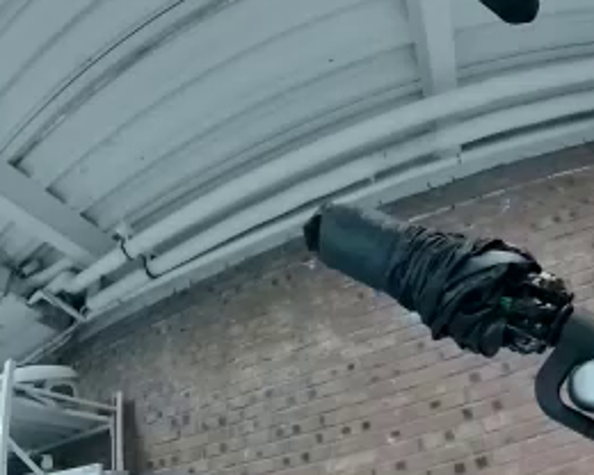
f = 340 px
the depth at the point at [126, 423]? From the viewpoint of this photo, the point at [126, 423] is 1.56 m away.
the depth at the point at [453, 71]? From the viewpoint of this photo, the point at [453, 71] is 1.40 m away.
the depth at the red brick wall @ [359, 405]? From the viewpoint of this photo, the red brick wall @ [359, 405] is 1.16 m away.
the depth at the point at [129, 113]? From the viewpoint of this photo, the point at [129, 113] is 1.56 m away.
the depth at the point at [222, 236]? From the viewpoint of this photo, the point at [222, 236] is 1.63 m away.
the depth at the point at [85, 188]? From the viewpoint of this photo, the point at [85, 188] is 1.78 m away.
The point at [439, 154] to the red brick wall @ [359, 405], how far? The actual distance between the point at [439, 154] and the red brick wall @ [359, 405] is close to 1.14 m.
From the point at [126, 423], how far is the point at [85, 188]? Measured point to point, the point at [126, 423] and the point at [85, 188] are 1.25 m apart.
